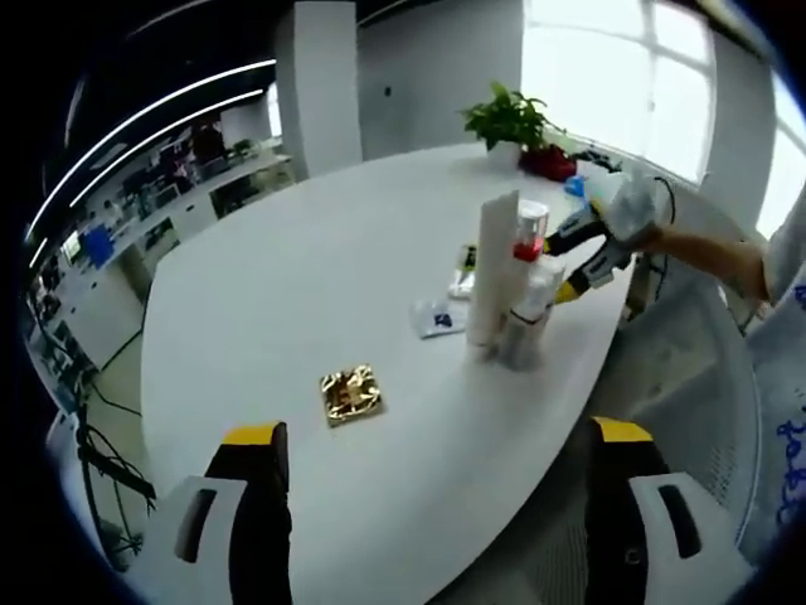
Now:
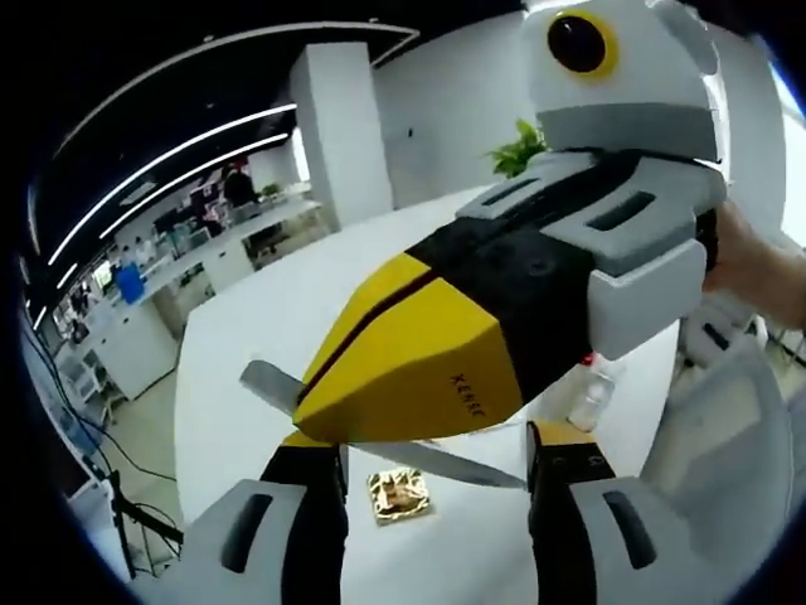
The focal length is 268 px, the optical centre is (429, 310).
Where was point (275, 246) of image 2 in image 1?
[242, 201]
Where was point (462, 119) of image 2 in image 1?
[441, 81]
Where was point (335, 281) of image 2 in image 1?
[302, 218]
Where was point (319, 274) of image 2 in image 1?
[287, 213]
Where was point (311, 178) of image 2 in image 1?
[283, 133]
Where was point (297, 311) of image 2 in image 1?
[264, 245]
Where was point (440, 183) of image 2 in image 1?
[412, 142]
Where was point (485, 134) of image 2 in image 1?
[462, 97]
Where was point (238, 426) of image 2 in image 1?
[203, 348]
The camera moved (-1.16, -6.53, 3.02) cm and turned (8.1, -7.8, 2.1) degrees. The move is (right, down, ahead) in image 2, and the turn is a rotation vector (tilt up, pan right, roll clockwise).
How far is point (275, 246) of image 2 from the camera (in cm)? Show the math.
Same point in image 1: (242, 201)
Lens distortion: too large to triangulate
Depth ≈ 277.6 cm
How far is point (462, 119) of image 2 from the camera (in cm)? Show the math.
Same point in image 1: (441, 81)
Lens distortion: too large to triangulate
Depth ≈ 215.5 cm
